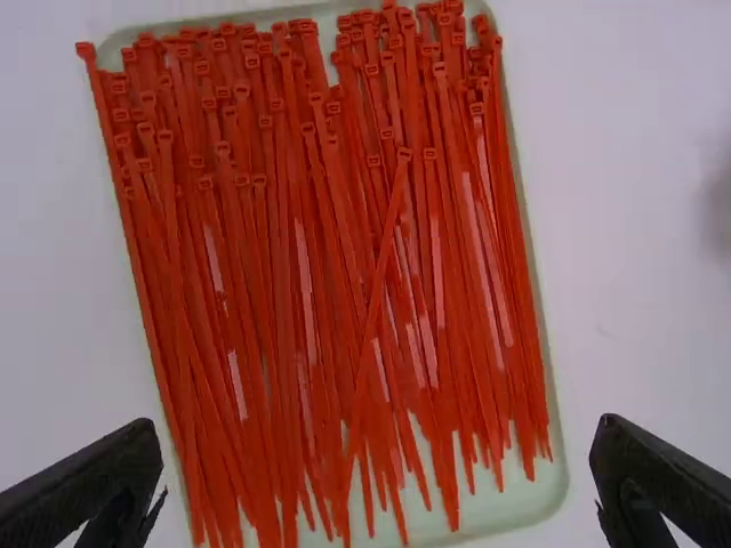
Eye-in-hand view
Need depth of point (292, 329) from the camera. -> roughly 11.6 in
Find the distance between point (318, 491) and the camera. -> roughly 12.0 in
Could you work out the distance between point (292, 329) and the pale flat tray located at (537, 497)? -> roughly 8.5 in
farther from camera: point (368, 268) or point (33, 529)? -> point (368, 268)
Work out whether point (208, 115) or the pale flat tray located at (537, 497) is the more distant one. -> the pale flat tray located at (537, 497)
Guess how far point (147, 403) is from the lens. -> roughly 11.4 in
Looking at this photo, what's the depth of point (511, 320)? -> roughly 12.2 in
